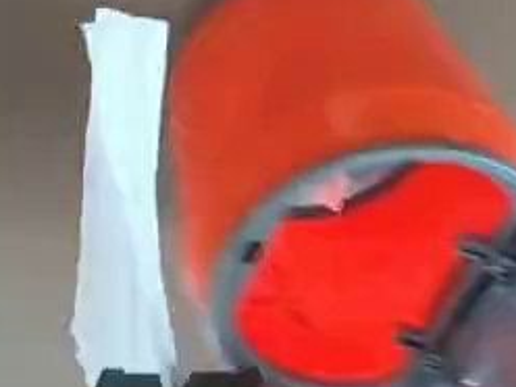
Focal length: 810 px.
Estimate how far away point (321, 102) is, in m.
0.346
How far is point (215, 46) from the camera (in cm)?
44.4
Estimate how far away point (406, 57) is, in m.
0.373
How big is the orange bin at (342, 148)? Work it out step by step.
True span ≈ 21.5 cm
Opposite edges: (206, 15), (437, 328)
Span in pixels = sqrt((437 - 206)^2 + (328 - 15)^2) = 389 px
